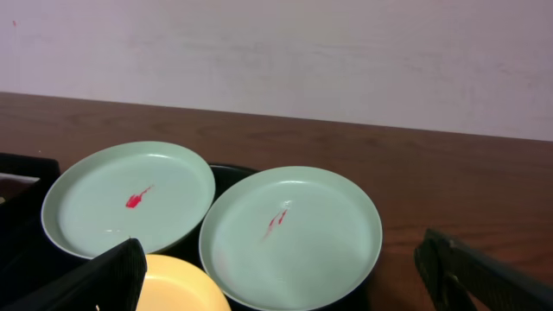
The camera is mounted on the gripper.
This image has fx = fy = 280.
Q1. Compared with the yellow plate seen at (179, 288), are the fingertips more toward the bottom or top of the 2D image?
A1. top

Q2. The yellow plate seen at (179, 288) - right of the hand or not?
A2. no

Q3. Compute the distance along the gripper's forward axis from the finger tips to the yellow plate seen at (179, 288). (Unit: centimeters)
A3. ~11 centimeters

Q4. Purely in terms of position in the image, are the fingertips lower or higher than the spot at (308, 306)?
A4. higher

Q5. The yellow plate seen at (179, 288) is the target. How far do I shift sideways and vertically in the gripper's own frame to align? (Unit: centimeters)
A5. 9 centimeters to the left, then 14 centimeters down

